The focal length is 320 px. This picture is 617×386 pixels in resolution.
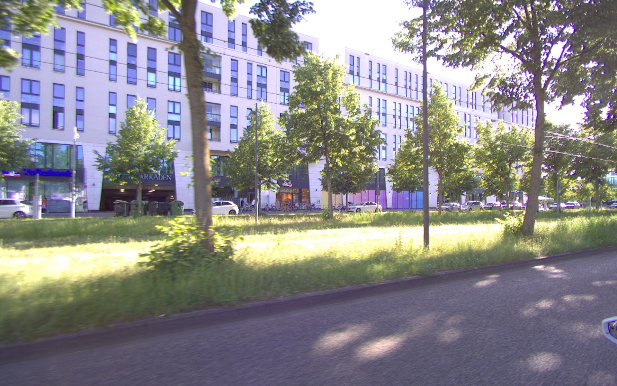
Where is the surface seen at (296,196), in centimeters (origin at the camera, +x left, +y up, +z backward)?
(208, -18, -4714)

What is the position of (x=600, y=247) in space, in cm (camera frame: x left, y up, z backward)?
(-866, -151, -947)

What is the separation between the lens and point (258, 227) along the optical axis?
14.5m

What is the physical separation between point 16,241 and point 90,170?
29.0 meters

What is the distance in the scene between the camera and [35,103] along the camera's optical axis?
104 feet

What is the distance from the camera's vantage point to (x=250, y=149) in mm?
27244

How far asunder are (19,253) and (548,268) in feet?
39.1

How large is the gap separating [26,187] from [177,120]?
1607 centimetres

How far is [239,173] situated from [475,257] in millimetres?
23740

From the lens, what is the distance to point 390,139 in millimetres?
56300

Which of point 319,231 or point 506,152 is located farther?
point 506,152

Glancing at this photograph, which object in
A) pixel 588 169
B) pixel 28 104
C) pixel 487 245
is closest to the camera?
pixel 487 245

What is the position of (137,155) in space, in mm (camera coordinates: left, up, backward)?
(13450, 2991, -24506)

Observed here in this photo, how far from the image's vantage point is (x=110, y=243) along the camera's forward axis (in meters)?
8.94

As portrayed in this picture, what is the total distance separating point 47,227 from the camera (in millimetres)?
11177

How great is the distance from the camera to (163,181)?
38244 millimetres

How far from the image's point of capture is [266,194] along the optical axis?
43.6 m

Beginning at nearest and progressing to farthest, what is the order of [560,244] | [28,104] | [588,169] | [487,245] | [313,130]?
[487,245], [560,244], [313,130], [28,104], [588,169]

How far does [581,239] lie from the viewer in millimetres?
9390

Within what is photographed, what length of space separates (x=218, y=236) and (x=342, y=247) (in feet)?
10.4

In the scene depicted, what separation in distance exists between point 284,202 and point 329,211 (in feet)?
104

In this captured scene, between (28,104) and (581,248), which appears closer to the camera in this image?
(581,248)

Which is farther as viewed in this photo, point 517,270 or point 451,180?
point 451,180
